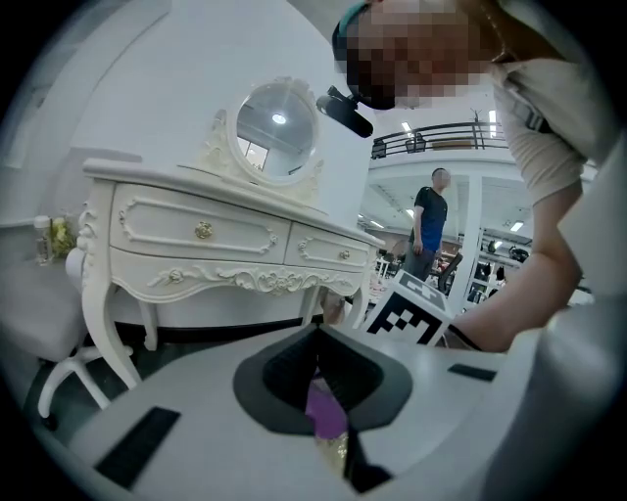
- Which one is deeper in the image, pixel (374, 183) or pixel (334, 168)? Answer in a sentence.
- I'd go with pixel (374, 183).
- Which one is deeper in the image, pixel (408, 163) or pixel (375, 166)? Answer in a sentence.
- I'd go with pixel (375, 166).
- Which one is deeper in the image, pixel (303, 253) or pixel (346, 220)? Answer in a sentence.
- I'd go with pixel (346, 220).
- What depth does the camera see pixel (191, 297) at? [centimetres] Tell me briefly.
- Somewhere near 57.7 centimeters.
